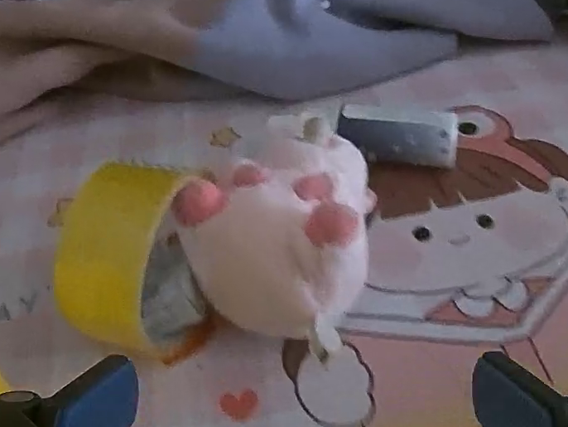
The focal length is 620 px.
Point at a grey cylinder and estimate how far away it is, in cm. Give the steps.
Position in the image: (397, 133)
Opposite edges: (395, 164), (399, 109)
Size in the image = sqrt((399 - 395)^2 + (164 - 109)^2) = 55 px
Actual size ≈ 3.3 cm
Depth = focal length * actual size / size in the image = 620 * 3.3 / 55 = 37.2 cm
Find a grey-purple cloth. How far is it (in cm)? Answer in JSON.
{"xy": [290, 40], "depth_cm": 41.0}
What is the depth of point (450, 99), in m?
0.427
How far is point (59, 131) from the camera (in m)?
0.437
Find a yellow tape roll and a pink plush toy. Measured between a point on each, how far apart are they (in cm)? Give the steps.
Yellow tape roll: at (111, 254), depth ≈ 24.6 cm
Pink plush toy: at (281, 247), depth ≈ 24.7 cm
Gap across the image ≈ 7.1 cm
Depth gap = 24.7 - 24.6 = 0.1 cm
Total distance = sqrt(gap across the image^2 + depth gap^2) = sqrt(7.1^2 + 0.1^2) = 7.1 cm
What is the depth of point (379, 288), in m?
0.309
